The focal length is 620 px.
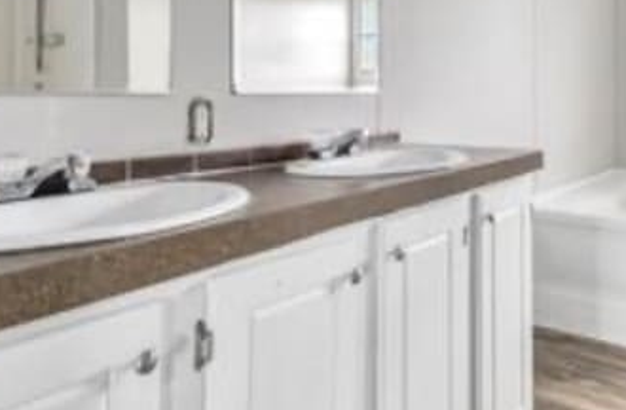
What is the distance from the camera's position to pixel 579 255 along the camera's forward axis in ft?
9.73

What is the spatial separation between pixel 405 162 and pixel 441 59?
823 millimetres

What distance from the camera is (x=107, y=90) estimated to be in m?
1.46

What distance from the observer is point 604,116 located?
393 centimetres

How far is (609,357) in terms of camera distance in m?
2.70

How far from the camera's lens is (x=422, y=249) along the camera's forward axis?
57.4 inches

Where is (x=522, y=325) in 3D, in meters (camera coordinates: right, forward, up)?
(0.65, 1.90, -0.38)

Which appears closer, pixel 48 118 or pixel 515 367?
pixel 48 118

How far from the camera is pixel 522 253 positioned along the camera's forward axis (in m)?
1.87

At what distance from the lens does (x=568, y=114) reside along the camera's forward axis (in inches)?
136

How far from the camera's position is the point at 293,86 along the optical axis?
1880 mm

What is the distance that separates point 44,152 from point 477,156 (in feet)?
3.64

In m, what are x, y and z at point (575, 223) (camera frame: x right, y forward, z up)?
(1.31, 2.95, -0.10)

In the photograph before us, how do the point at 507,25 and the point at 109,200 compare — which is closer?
the point at 109,200

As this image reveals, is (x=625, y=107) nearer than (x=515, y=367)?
No

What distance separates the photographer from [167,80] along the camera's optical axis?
1.56 m

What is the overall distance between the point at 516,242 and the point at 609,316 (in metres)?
1.37

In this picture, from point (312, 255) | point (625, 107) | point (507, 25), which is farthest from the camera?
point (625, 107)

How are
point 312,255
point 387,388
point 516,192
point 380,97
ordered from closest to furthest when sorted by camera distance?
point 312,255, point 387,388, point 516,192, point 380,97

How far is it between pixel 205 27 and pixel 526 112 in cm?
196

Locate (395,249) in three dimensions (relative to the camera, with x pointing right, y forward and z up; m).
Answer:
(0.18, 1.37, -0.10)

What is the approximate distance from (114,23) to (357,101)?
2.79ft

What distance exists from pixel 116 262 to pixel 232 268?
22cm
